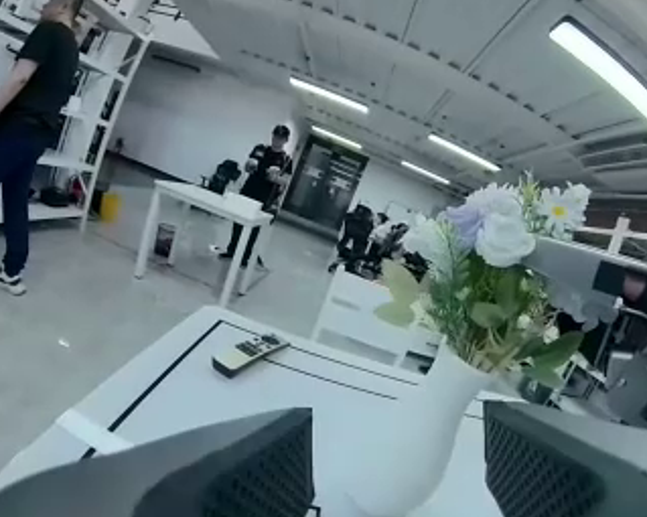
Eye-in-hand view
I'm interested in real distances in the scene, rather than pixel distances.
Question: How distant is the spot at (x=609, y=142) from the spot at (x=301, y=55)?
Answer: Around 4.14 metres.

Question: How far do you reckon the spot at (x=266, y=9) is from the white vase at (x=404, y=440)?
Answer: Around 3.98 metres.

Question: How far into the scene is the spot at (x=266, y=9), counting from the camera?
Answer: Around 2.87 metres.

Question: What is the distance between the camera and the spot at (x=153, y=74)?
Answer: Around 5.00 metres.

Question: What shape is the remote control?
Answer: It is a long, slim rectangle with slightly rounded ends.

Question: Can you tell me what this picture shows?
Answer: It shows a white table with a remote control and a vase of flowers on it, between two dark gripper fingers, with people in a large room behind.

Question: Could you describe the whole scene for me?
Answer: This is a tilted view of a large indoor workspace with white walls, a grey floor and long ceiling lights. In front, a white table holds a remote control and a white vase of pale flowers, with two dark textured gripper fingers at the bottom edge. Farther back, a person in black stands by another white table, someone else stands near shelves on the left, and more people are in the background.

